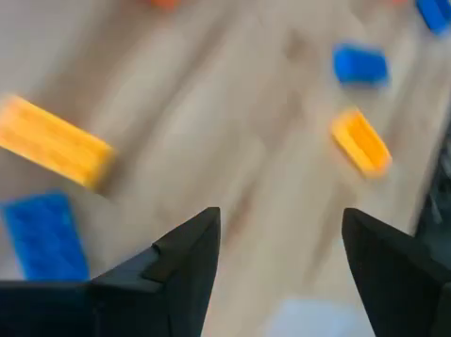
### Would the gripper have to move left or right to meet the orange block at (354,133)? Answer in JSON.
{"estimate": "right"}

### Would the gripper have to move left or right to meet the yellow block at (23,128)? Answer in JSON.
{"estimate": "left"}

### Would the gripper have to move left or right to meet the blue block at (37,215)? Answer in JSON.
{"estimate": "left"}

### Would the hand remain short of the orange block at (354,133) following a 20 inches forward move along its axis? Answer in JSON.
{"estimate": false}

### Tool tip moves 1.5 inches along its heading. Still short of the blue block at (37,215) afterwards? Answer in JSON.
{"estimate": true}

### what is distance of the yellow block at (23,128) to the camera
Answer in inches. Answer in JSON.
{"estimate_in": 7.4}

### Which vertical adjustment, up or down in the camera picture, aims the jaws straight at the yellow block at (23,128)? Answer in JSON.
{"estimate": "up"}

